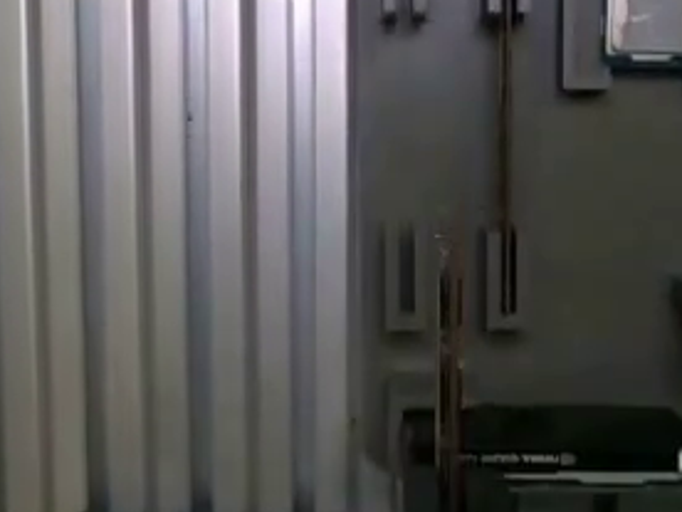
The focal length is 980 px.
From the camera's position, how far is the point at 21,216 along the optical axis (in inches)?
14.55

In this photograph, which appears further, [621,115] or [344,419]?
[344,419]

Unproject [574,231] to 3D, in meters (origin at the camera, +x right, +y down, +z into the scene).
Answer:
(0.086, -0.009, 0.356)

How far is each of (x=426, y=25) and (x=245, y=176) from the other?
0.086 metres

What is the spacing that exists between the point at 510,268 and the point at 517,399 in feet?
0.177

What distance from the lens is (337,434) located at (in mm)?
377

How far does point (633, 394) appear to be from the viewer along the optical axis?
1.196 feet

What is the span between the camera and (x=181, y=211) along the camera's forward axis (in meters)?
0.367

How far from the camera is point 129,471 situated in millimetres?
381

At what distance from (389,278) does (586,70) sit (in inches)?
3.99

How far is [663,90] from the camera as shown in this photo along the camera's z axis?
34.8 cm

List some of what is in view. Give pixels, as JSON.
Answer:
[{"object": "ram", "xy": [443, 367]}]

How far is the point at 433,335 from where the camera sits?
0.354 metres

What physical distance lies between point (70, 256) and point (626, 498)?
232mm

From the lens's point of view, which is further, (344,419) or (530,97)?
(344,419)

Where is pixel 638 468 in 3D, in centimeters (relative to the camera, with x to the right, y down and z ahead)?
(9.1, 6.5, 29.5)

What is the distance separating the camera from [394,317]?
343 mm
